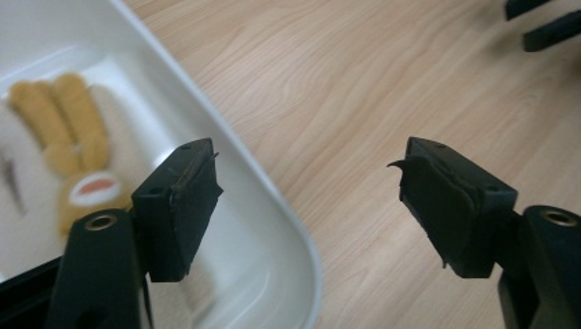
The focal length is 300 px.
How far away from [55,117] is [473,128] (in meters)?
0.357

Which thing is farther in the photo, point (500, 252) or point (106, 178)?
point (106, 178)

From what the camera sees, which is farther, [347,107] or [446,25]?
[446,25]

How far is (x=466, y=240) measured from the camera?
0.072 metres

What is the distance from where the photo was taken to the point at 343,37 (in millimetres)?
295

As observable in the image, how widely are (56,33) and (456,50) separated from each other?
37.8 cm

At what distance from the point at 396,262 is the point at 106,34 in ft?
1.007

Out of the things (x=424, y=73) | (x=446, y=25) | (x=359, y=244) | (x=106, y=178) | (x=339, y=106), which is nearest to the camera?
(x=106, y=178)

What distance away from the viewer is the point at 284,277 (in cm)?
21.6

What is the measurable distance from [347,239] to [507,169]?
175mm

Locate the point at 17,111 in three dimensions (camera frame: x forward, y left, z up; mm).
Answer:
(216, 200, 39)

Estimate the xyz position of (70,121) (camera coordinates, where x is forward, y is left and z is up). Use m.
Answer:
(0.220, 0.164, 0.032)

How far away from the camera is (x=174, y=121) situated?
24.0cm

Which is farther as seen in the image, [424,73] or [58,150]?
[424,73]

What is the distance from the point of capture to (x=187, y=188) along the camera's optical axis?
0.077 m

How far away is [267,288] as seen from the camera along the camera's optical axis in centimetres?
21.2

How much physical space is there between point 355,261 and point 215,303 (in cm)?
10.7

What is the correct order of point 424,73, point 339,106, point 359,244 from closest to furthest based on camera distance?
point 359,244 < point 339,106 < point 424,73

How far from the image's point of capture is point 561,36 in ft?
0.853

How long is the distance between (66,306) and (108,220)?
1.01 inches

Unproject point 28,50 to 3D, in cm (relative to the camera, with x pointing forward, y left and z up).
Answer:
(23.6, 21.0, 9.2)

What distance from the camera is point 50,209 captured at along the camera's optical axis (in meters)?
0.201

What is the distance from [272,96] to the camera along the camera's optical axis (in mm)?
261
